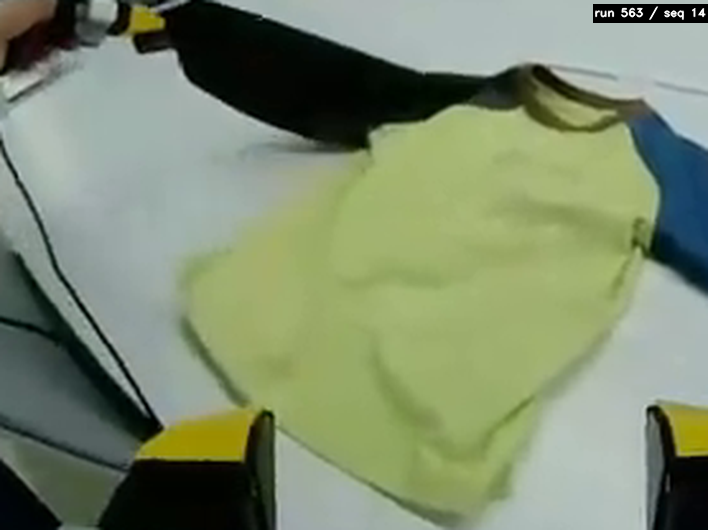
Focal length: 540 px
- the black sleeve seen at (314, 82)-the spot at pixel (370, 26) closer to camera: black sleeve seen at (314, 82)
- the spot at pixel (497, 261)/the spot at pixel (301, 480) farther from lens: spot at pixel (497, 261)
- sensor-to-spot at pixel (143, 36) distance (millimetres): 477
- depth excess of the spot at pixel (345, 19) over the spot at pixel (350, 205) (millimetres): 472
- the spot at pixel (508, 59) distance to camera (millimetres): 635
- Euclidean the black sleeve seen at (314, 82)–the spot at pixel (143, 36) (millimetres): 184
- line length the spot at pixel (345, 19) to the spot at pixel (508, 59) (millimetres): 405
